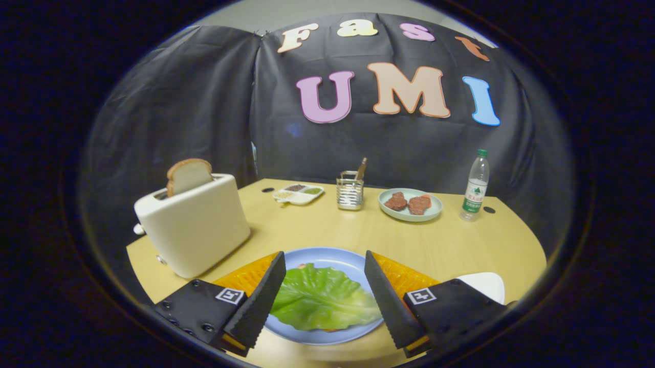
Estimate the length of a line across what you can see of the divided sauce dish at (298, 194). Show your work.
True size ≈ 17.8 cm
Opposite edges: (272, 194), (321, 194)
Size in the image = 321 - 272 = 49 px
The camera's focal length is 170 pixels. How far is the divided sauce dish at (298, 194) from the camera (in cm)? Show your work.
Depth = focal length × true size / size in the image = 170 × 17.8 / 49 = 61.8 cm
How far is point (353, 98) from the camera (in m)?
0.67
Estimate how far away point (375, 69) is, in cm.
57.2
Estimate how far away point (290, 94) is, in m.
0.75
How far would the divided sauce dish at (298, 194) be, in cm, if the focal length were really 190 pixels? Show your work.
Depth = focal length × true size / size in the image = 190 × 17.8 / 49 = 69.0 cm
